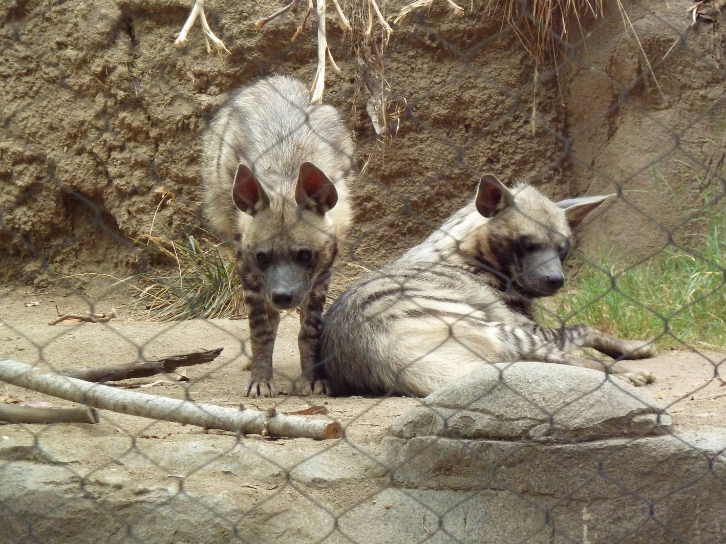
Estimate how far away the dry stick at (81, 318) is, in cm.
950.0
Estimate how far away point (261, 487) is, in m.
6.64
